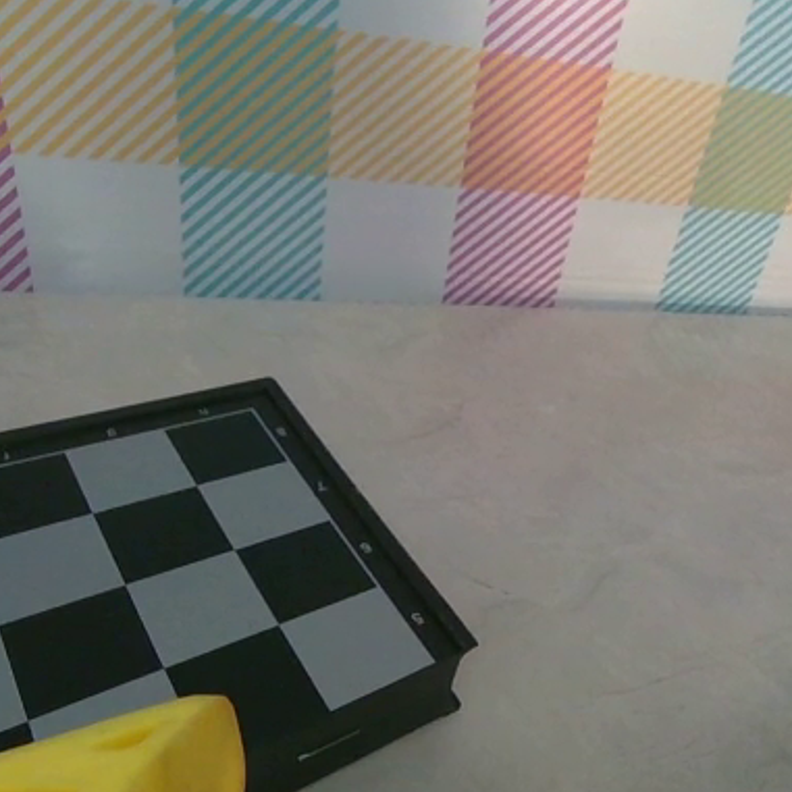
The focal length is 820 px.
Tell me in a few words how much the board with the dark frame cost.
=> Can't tell from the photo
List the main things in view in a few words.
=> Chessboard, yellow gripper finger, pale tabletop, patterned backdrop
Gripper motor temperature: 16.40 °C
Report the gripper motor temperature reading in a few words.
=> 16.40 °C
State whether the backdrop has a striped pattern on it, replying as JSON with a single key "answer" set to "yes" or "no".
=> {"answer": "yes"}
What about the chessboard at (115,576), within 20 centimetres of the jaw tips?
=> no
